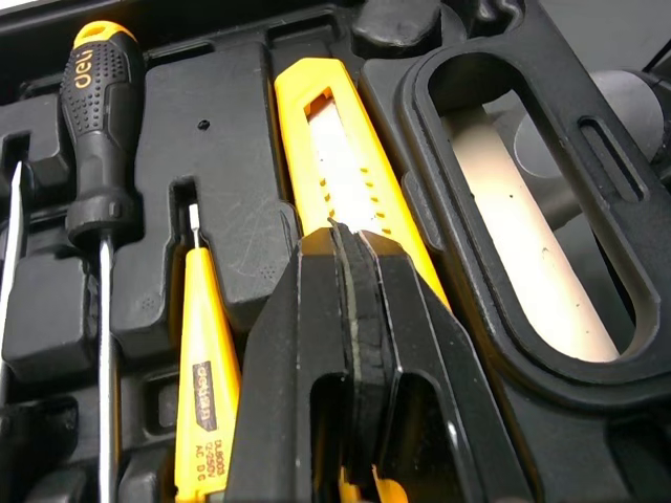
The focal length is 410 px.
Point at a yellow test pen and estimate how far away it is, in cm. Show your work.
Location: (211, 357)
Edge pixels: (181, 352), (236, 355)
Size in pixels = sqrt((236 - 181)**2 + (355 - 352)**2) = 55 px
Actual size ~ 1.3 cm
Distance = focal length * actual size / size in pixels = 410 * 1.3 / 55 = 9.7 cm
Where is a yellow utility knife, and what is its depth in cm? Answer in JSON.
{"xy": [336, 157], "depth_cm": 11.3}
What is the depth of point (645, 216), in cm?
8.8
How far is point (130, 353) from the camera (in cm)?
10.3
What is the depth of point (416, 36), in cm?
13.0
